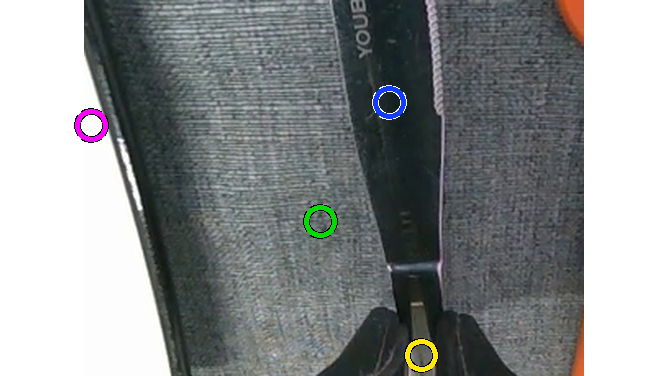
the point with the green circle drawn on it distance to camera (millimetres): 143
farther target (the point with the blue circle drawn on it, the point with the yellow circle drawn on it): point with the yellow circle drawn on it
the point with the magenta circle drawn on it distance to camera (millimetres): 126
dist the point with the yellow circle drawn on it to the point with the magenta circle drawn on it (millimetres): 78
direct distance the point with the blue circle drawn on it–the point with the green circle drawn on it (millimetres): 41
